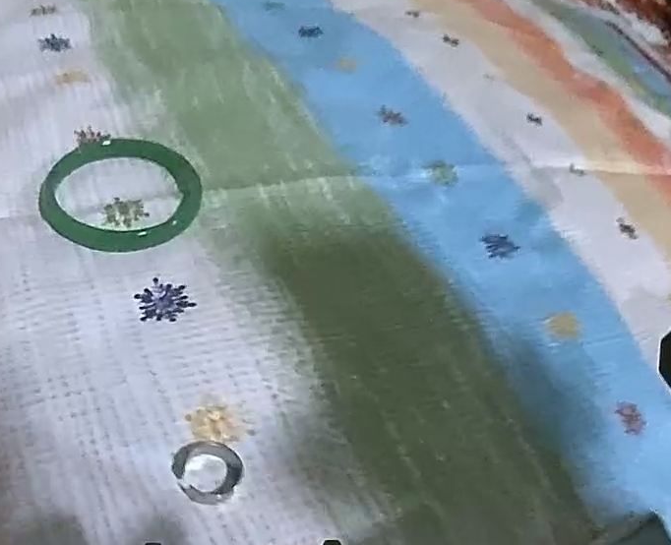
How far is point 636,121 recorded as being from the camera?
0.59m

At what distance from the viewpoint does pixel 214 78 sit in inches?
14.42

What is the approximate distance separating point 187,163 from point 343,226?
85 mm

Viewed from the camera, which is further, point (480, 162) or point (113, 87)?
point (480, 162)

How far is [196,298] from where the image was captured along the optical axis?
0.24 m

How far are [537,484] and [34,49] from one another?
14.89 inches

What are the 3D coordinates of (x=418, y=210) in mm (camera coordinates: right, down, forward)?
(46, -35, 332)

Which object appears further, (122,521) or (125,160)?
(125,160)

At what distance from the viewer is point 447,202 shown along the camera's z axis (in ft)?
1.14

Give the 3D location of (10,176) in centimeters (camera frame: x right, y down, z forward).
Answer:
(-15.1, -5.3, 25.9)

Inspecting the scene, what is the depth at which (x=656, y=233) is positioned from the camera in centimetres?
42.9

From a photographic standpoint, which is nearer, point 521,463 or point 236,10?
point 521,463

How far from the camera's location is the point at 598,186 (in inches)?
17.22

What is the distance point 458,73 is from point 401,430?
13.76 inches

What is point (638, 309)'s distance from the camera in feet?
1.14

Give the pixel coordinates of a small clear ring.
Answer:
(206, 470)

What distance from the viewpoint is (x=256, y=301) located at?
0.25 m

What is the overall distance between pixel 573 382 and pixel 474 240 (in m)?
0.09

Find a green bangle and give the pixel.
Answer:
(120, 202)
